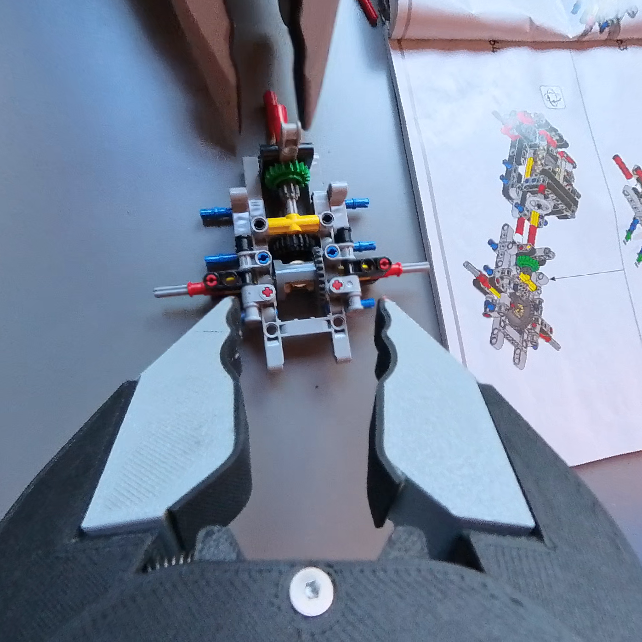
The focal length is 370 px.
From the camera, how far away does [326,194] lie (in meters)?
0.189

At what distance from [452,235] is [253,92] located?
13.6 cm

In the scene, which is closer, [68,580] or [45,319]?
[68,580]

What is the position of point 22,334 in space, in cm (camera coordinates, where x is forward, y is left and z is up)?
(16.7, 13.8, -0.6)

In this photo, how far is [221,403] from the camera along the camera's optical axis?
85 millimetres

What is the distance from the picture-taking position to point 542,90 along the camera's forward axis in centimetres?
24.3

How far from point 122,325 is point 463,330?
0.579ft

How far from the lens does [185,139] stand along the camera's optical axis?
19.8 cm

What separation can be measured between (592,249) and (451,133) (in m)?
0.110

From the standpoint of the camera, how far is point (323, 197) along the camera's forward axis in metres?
0.189

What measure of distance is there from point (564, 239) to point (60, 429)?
289 millimetres

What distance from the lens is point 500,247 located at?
0.219 m

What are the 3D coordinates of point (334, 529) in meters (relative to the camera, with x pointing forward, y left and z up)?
(0.178, -0.007, -0.103)

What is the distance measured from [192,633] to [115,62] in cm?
25.0

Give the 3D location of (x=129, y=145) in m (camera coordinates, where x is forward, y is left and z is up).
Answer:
(0.192, 0.098, 0.090)

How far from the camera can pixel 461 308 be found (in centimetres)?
20.8

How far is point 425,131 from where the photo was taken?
0.729ft

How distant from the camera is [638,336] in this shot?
227 mm

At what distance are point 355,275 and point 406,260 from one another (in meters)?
0.050
